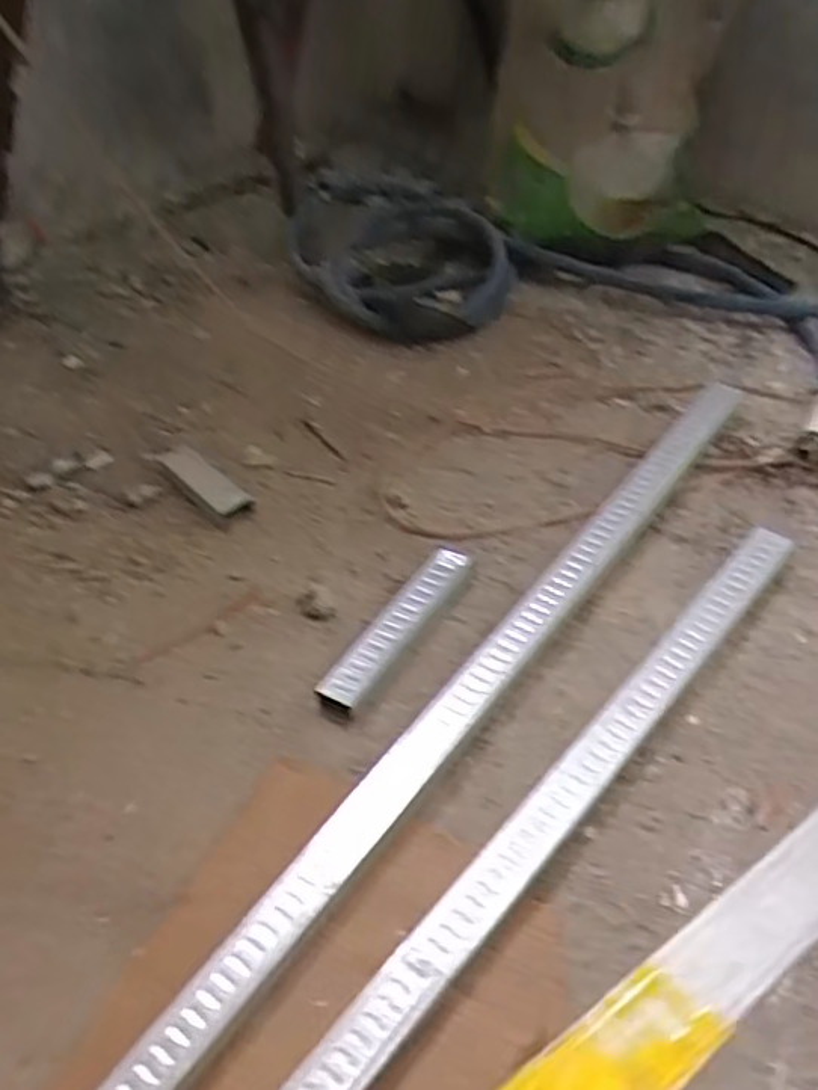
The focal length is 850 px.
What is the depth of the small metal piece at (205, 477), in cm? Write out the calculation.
Endpoints: (164, 452), (240, 512)
True size ≈ 9.9 cm
Size in the image = √((240 - 164)² + (512 - 452)²) = 97 px
Distance from the camera = focal length · true size / size in the image = 850 · 9.9 / 97 = 86.8 cm
